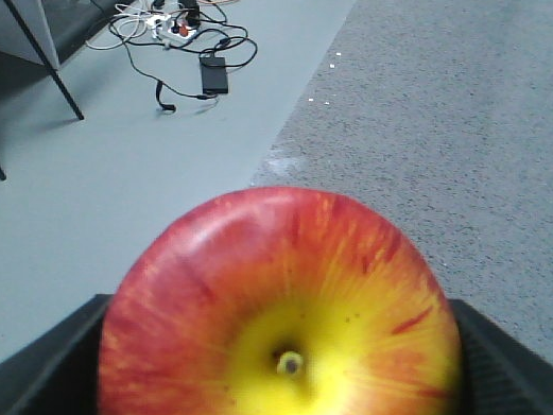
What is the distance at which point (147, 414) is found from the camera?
8.9 cm

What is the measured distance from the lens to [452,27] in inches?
33.57

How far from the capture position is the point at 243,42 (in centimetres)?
226.4

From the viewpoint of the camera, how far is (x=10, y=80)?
1996 mm

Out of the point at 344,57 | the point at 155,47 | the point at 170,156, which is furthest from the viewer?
the point at 155,47

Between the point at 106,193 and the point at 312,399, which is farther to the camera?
the point at 106,193

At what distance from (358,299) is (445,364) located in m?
0.019

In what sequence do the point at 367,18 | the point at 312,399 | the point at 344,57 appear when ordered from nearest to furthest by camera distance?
the point at 312,399 < the point at 344,57 < the point at 367,18

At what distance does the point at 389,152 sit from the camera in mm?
652

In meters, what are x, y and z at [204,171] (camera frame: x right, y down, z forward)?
(-0.244, -0.122, 1.769)

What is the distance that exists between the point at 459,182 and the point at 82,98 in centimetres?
167.5

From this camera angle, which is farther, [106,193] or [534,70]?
[106,193]

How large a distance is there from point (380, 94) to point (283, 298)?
26.20 inches

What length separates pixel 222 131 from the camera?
189.8 cm

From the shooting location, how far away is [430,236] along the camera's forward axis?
0.570 meters

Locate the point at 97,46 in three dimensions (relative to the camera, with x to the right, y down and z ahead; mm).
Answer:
(-739, -667, 2175)

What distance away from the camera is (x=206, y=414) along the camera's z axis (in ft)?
0.291

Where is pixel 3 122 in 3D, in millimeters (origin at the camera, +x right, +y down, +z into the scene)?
(-952, -297, 1851)

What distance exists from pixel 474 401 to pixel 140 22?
243.5cm

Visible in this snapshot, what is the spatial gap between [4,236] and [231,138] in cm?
78.6

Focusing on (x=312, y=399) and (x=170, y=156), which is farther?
(x=170, y=156)

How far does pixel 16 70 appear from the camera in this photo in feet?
6.676

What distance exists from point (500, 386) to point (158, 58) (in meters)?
2.218
